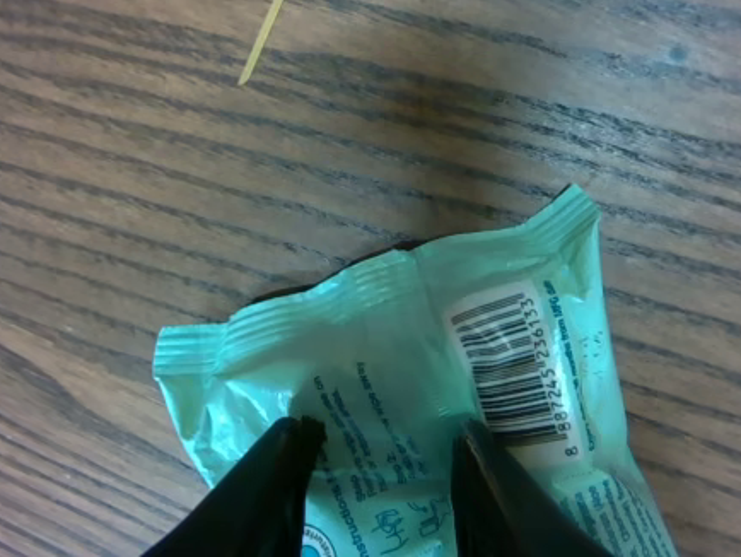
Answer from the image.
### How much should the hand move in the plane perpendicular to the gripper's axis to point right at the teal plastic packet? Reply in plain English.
Approximately 1.2 cm to the right and 1.8 cm up.

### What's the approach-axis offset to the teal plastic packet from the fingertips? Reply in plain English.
Still 0.9 cm.

